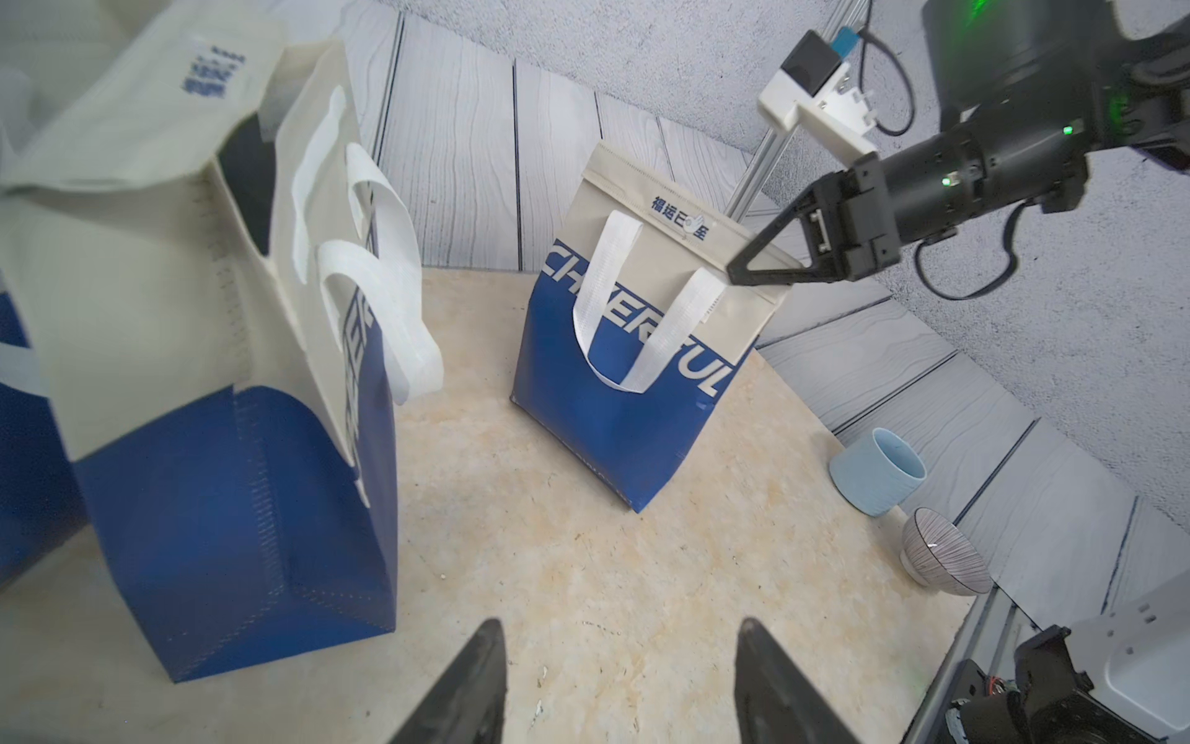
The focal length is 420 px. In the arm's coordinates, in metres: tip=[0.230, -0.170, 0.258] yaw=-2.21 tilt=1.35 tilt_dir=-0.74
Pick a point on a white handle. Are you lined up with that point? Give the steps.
White handle: at (704, 287)
Spot straight below the gripper: below the picture
Offset right in the picture ≈ 0.084 m
Offset up in the picture ≈ 0.247 m
Picture right, in the arm's axes = (cos(yaw), sin(yaw)) = (cos(-2.21), sin(-2.21)) = (-0.597, -0.803)
Picture up, in the arm's axes = (-sin(yaw), cos(yaw)) = (0.803, -0.597)
Move = offset right · picture right + offset up · picture up = 0.084 · (-0.597, -0.803) + 0.247 · (0.803, -0.597) = (0.148, -0.215) m
Goal = tip + move = (0.230, -0.170) + (0.148, -0.215) = (0.378, -0.385) m
Length of the move = √(0.148² + (-0.215)²) = 0.261 m
Lined up (within 0.02 m)? 0.261 ≥ 0.02, so no
